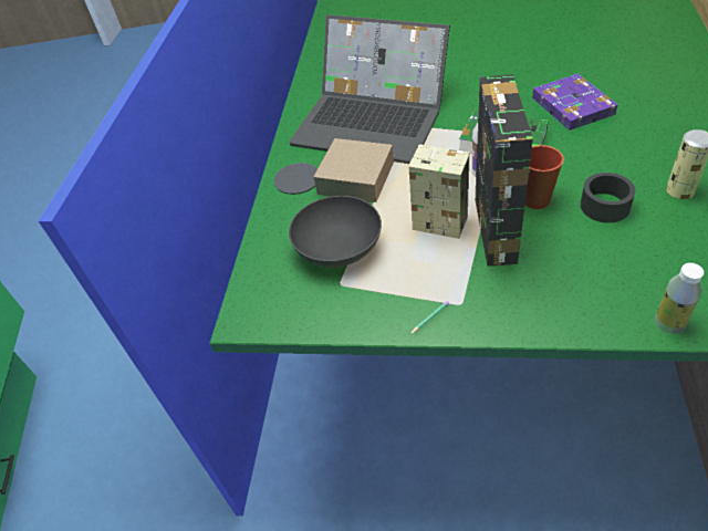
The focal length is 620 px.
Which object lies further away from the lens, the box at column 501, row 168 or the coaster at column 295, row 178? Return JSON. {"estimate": "coaster"}
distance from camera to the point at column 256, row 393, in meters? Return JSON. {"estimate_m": 1.81}
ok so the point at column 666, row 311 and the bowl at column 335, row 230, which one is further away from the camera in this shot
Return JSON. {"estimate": "bowl at column 335, row 230"}
